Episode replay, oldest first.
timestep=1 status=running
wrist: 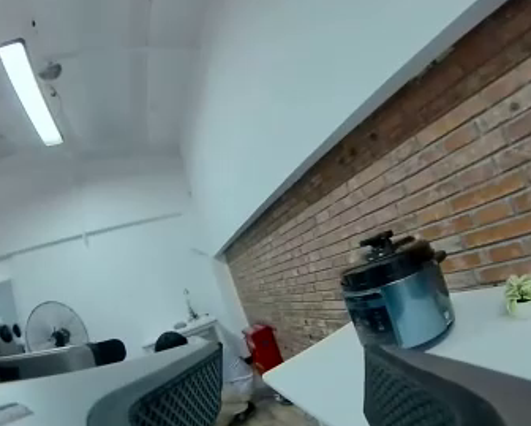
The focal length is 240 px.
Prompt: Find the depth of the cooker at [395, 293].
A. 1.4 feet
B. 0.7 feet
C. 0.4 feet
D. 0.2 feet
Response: A. 1.4 feet

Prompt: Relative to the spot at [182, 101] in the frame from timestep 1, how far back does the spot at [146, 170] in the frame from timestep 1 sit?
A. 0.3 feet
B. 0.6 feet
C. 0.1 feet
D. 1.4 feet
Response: D. 1.4 feet

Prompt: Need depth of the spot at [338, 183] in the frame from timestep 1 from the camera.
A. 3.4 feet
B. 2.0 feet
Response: A. 3.4 feet

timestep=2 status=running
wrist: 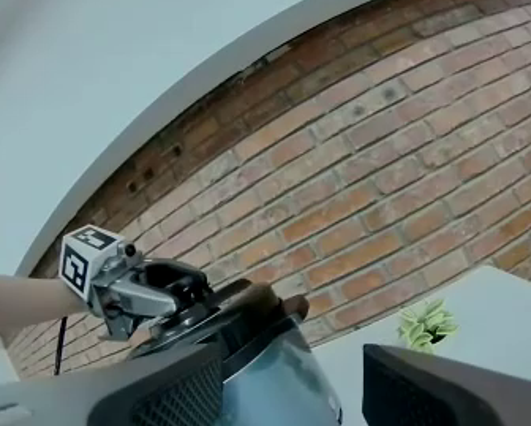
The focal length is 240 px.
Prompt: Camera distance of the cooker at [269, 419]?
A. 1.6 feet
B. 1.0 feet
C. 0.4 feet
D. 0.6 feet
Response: D. 0.6 feet

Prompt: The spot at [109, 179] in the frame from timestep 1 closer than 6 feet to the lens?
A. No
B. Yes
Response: A. No

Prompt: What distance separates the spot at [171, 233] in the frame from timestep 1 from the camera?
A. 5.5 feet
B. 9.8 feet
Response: B. 9.8 feet

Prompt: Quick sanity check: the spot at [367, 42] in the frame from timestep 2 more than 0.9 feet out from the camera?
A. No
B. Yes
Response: B. Yes

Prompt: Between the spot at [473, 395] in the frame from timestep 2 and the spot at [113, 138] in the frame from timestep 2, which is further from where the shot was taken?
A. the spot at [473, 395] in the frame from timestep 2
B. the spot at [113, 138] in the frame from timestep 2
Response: B. the spot at [113, 138] in the frame from timestep 2

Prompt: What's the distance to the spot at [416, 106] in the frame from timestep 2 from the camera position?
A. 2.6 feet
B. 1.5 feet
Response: B. 1.5 feet

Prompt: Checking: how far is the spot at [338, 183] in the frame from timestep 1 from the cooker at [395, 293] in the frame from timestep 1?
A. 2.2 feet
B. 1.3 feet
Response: A. 2.2 feet

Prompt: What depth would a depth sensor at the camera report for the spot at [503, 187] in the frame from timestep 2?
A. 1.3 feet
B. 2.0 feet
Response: A. 1.3 feet

